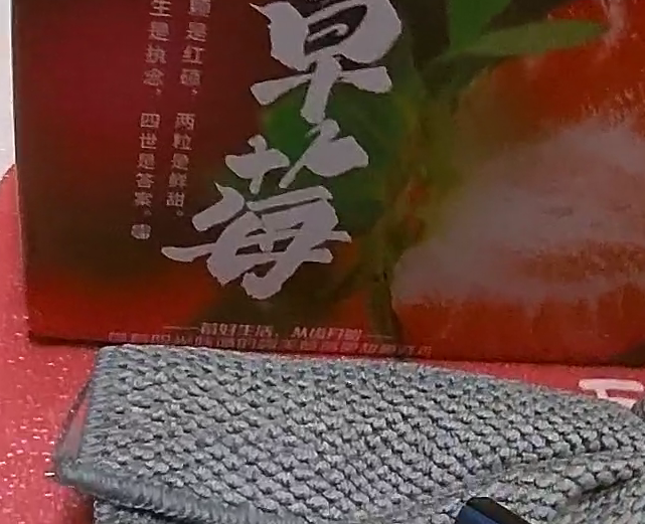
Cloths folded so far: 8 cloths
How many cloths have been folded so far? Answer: So far, 8 cloths have been folded.
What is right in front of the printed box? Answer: A grey knitted cloth is lying in front of the box.
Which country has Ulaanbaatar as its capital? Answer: Mongolia
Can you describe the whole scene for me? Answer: A red and green box with large pale Chinese characters stands on a glossy red surface. A folded grey item with a chunky knitted texture lies in front of it, and a small dark object pokes in at the bottom edge.
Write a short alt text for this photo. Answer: A folded grey knit in front of a red box printed with Chinese writing.
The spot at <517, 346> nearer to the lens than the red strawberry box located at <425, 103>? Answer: no
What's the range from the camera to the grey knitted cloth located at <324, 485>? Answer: 5.7 inches
